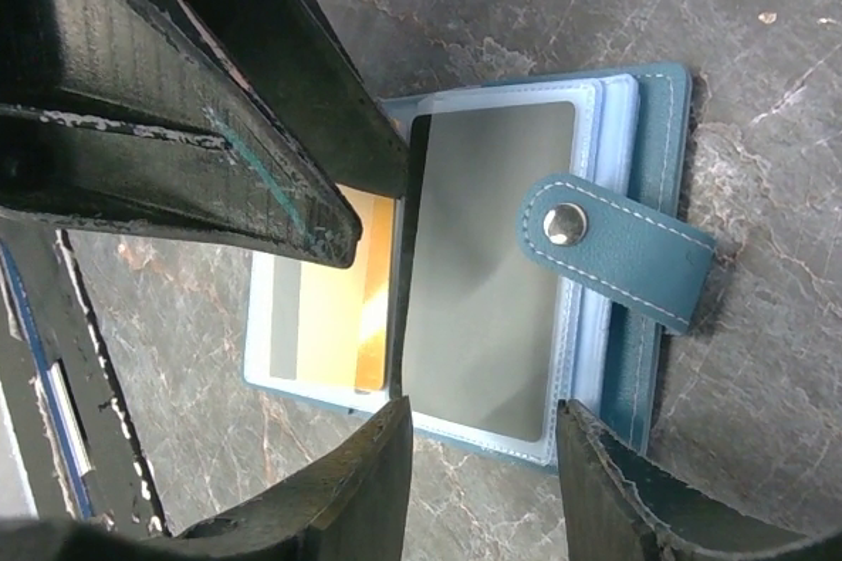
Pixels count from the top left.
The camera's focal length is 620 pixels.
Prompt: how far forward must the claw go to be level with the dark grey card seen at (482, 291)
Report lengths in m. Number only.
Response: 0.032

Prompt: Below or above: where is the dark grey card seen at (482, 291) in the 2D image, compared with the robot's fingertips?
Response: above

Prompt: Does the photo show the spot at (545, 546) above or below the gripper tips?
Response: below

